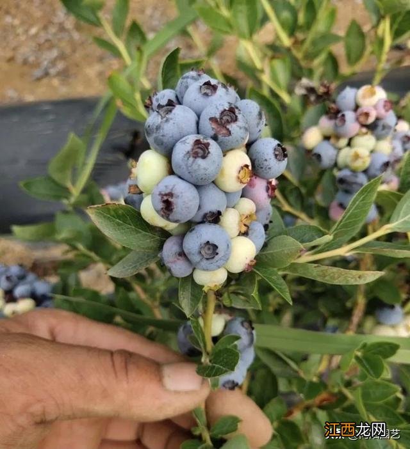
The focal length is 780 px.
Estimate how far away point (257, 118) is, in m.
0.264
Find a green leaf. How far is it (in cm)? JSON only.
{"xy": [332, 274], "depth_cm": 28.2}
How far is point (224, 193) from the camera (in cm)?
25.9
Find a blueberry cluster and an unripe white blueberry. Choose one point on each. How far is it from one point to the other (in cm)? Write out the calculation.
Blueberry cluster: at (207, 178), depth: about 24.6 cm
Unripe white blueberry: at (234, 171), depth: about 25.2 cm
Offset across the image: about 0.9 cm
Depth offset = 25.2 - 24.6 = 0.6 cm
Distance = sqrt(offset across the image^2 + depth offset^2) = sqrt(0.9^2 + 0.6^2) = 1.1 cm
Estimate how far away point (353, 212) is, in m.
0.296
